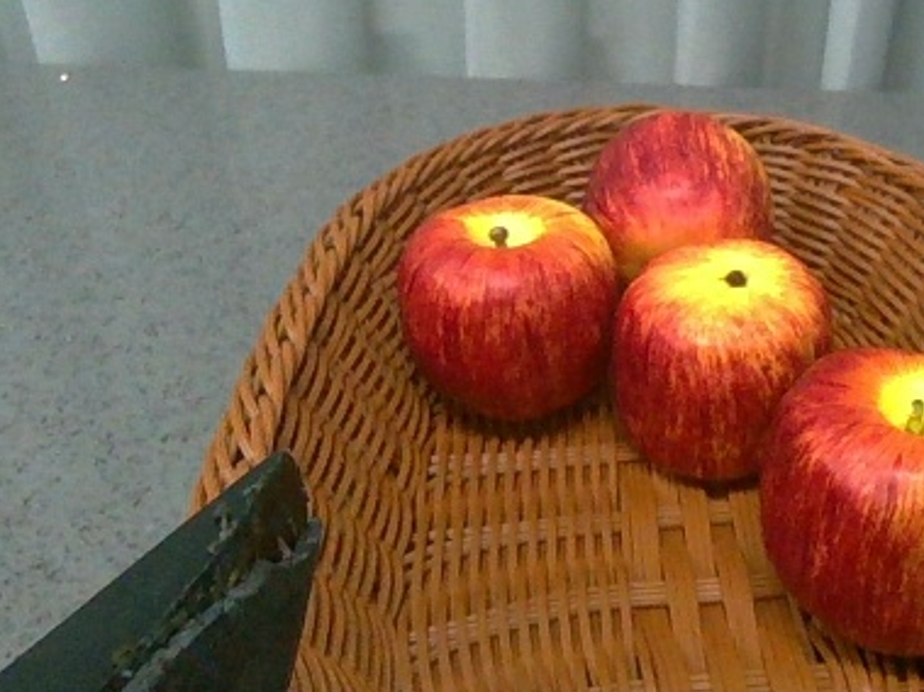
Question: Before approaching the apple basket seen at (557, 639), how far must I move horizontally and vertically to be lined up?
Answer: The move is 22 mm to the left and 139 mm down.

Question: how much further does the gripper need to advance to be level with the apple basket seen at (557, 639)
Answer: 90 mm from the fingertips.

